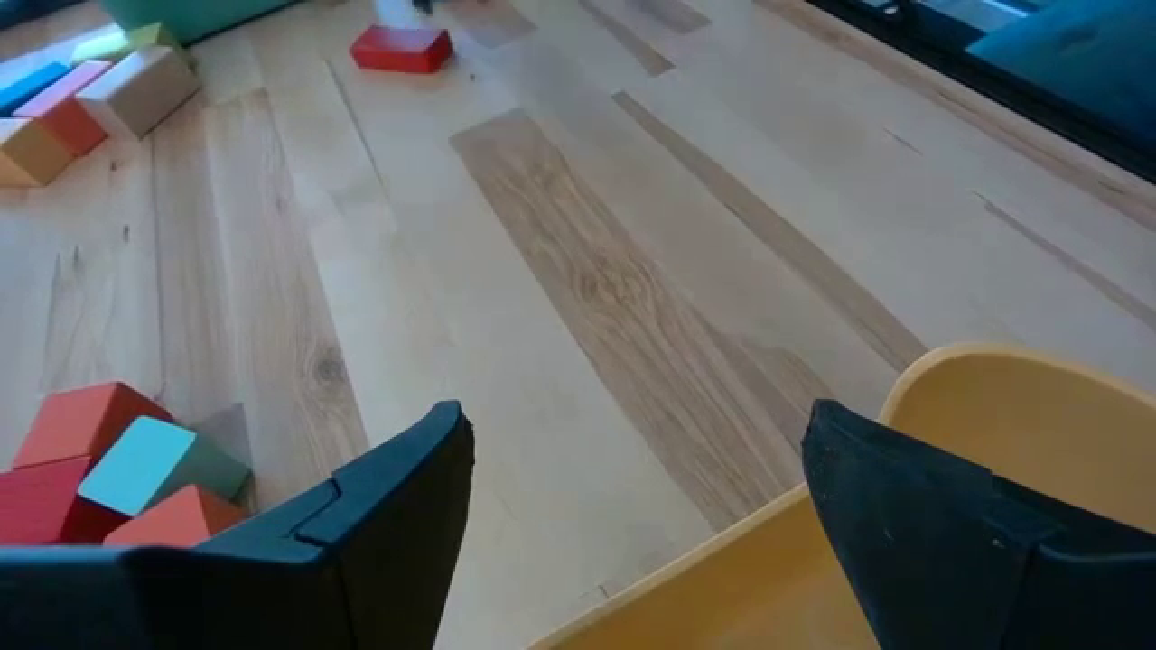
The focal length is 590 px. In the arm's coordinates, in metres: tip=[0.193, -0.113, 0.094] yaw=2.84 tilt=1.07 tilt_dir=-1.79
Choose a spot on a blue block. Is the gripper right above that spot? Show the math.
Blue block: at (163, 459)
Where the gripper would land: (662, 587)
Offset right in the picture: about -0.160 m
Offset up in the picture: about 0.036 m
Picture right, in the arm's axes = (cos(yaw), sin(yaw)) = (cos(2.84), sin(2.84)) = (-0.955, 0.297)
Picture up, in the arm's axes = (-sin(yaw), cos(yaw)) = (-0.297, -0.955)
Move = offset right * picture right + offset up * picture up = -0.160 * (-0.955, 0.297) + 0.036 * (-0.297, -0.955) = (0.142, -0.082) m
Target = tip + move = (0.193, -0.113) + (0.142, -0.082) = (0.335, -0.195) m
Distance to move = sqrt(0.142^2 + (-0.082)^2) = 0.164 m
Lined up (within 0.02 m)? 0.164 >= 0.02, so no
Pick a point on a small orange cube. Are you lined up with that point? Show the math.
Small orange cube: at (194, 513)
Where the gripper would land: (662, 587)
Offset right in the picture: about -0.140 m
Offset up in the picture: about 0.017 m
Picture right, in the arm's axes = (cos(yaw), sin(yaw)) = (cos(2.84), sin(2.84)) = (-0.955, 0.297)
Picture up, in the arm's axes = (-sin(yaw), cos(yaw)) = (-0.297, -0.955)
Move = offset right * picture right + offset up * picture up = -0.140 * (-0.955, 0.297) + 0.017 * (-0.297, -0.955) = (0.129, -0.058) m
Target = tip + move = (0.193, -0.113) + (0.129, -0.058) = (0.322, -0.171) m
Distance to move = sqrt(0.129^2 + (-0.058)^2) = 0.141 m
Lined up (within 0.02 m)? 0.141 >= 0.02, so no
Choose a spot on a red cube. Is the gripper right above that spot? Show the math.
Red cube: at (391, 47)
Where the gripper would land: (662, 587)
Offset right in the picture: about -0.145 m
Offset up in the picture: about 0.330 m
Picture right, in the arm's axes = (cos(yaw), sin(yaw)) = (cos(2.84), sin(2.84)) = (-0.955, 0.297)
Picture up, in the arm's axes = (-sin(yaw), cos(yaw)) = (-0.297, -0.955)
Move = offset right * picture right + offset up * picture up = -0.145 * (-0.955, 0.297) + 0.330 * (-0.297, -0.955) = (0.040, -0.358) m
Target = tip + move = (0.193, -0.113) + (0.040, -0.358) = (0.233, -0.471) m
Distance to move = sqrt(0.040^2 + (-0.358)^2) = 0.360 m
Lined up (within 0.02 m)? 0.360 >= 0.02, so no
